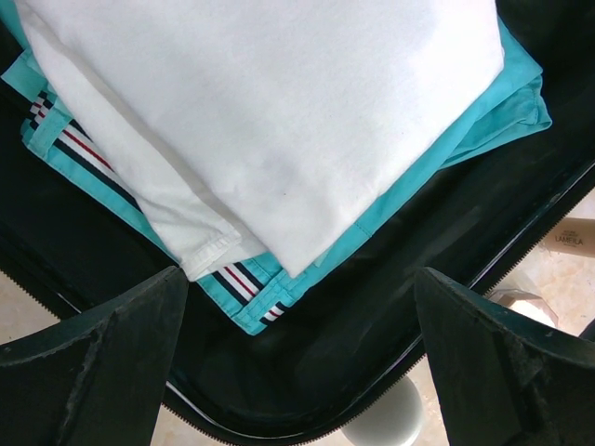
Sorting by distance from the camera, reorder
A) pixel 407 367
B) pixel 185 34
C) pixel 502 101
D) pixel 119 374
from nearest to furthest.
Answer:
1. pixel 119 374
2. pixel 185 34
3. pixel 407 367
4. pixel 502 101

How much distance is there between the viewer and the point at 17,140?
0.780 feet

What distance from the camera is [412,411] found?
0.841ft

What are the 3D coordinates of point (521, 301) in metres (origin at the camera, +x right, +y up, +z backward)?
(0.187, -0.066, -0.334)

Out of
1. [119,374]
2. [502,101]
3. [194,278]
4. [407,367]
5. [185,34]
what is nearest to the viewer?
[119,374]

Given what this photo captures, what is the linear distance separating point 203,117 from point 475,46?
160 mm

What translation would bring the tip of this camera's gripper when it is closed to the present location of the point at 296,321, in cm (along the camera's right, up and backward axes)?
(-0.1, -5.0, -13.3)

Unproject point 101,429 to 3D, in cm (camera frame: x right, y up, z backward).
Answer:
(-4.2, -4.5, -8.6)

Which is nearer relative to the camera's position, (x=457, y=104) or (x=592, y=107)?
(x=457, y=104)

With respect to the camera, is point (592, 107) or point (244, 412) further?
point (592, 107)

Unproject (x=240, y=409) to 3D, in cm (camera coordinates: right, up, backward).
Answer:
(-3.2, -10.6, -22.7)

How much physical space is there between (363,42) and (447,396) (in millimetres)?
172

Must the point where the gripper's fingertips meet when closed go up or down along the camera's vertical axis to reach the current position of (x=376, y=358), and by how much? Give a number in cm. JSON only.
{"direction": "down", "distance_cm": 6.1}

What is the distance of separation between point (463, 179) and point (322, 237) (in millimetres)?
115

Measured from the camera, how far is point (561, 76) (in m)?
0.285

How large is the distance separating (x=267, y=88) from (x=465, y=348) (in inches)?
5.98

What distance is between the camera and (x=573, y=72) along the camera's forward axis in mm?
284

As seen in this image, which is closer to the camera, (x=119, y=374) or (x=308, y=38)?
(x=119, y=374)

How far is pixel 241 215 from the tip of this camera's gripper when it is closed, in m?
0.076

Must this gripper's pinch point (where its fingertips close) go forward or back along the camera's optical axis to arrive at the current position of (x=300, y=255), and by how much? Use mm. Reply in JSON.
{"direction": "forward", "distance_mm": 79}

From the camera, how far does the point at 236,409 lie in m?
0.225

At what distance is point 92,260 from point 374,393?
0.567ft

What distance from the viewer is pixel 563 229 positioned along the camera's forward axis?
0.333 m

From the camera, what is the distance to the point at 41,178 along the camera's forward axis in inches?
9.17

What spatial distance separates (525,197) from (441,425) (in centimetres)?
23.2

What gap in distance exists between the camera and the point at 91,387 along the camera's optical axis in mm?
81

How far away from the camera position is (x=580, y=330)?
38.5 cm
